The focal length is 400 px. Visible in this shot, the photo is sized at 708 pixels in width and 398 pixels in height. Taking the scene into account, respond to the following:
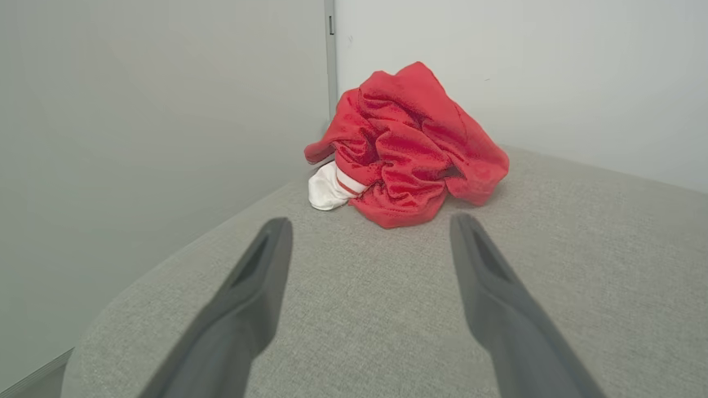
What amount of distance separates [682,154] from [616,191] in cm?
28.3

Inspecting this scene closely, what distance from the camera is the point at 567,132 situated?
25.70 inches

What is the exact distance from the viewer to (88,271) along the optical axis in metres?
0.609

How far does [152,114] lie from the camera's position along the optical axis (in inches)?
24.73

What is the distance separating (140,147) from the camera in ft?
2.054

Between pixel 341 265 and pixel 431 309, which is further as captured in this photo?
pixel 341 265

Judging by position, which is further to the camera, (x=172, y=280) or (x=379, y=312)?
(x=172, y=280)

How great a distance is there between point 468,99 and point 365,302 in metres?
0.569

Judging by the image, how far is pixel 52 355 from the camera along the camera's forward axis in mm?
596

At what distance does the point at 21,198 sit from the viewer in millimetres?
522

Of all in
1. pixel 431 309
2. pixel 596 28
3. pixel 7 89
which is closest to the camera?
pixel 431 309

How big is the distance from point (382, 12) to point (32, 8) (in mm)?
546

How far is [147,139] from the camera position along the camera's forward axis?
631 millimetres

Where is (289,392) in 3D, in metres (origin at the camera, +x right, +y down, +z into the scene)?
(-0.037, 0.115, 0.238)

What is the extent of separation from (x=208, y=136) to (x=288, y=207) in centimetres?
36.7

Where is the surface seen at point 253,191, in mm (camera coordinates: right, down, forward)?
(-198, -16, 813)

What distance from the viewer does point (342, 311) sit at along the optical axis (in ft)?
0.918

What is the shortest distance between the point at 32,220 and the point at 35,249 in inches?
1.57

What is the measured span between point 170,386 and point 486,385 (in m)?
0.207

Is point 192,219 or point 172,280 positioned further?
point 192,219

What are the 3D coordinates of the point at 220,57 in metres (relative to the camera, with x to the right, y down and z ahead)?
(-0.222, -0.238, 0.686)

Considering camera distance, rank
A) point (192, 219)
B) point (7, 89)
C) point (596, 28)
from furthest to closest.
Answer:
point (192, 219)
point (596, 28)
point (7, 89)

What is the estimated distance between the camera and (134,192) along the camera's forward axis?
0.635 metres
